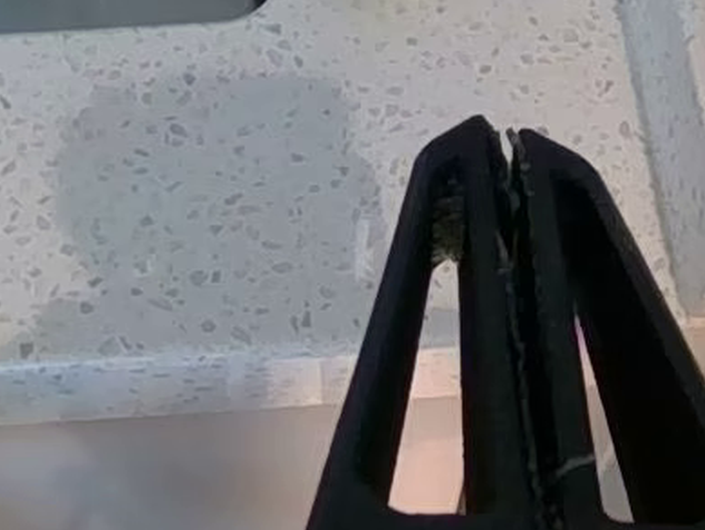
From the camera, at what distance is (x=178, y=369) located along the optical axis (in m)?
0.28

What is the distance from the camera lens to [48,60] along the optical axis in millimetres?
314

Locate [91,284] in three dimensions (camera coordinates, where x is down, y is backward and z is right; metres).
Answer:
(0.004, -0.290, -0.064)

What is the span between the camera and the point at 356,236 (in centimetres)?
29.4

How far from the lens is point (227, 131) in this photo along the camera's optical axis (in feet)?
1.01

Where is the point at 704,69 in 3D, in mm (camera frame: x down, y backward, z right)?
(-46, -271, 83)

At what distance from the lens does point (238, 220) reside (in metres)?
0.30

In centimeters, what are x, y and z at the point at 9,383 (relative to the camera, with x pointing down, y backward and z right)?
(2.8, -28.9, -8.3)

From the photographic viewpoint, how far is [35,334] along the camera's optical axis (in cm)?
28.5

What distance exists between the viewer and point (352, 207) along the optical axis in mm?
298

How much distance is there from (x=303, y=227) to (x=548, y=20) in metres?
0.09

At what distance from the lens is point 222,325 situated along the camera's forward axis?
0.936ft

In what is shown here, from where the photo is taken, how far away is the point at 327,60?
31.6 centimetres
